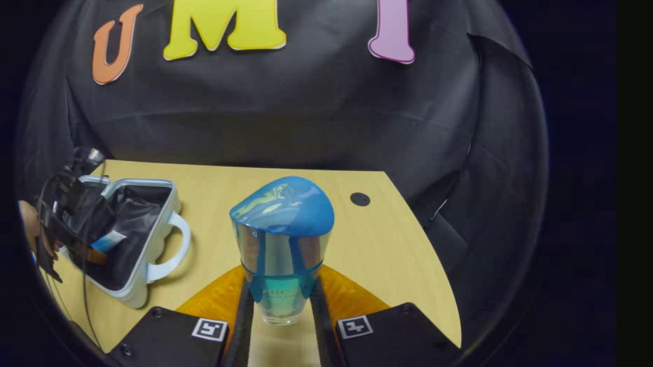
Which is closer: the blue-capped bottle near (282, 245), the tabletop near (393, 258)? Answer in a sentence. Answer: That's the blue-capped bottle.
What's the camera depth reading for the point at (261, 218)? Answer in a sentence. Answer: That's 8.0 cm.
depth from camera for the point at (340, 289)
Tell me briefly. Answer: Roughly 11.7 cm.
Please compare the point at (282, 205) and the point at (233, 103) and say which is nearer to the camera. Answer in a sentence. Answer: The point at (282, 205) is in front.
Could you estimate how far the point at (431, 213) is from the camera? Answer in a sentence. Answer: It's roughly 90.0 cm from the lens.
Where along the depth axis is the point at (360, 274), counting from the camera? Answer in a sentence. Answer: I'd estimate 38.1 cm.
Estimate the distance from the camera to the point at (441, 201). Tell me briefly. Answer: Roughly 86.3 cm from the viewpoint.
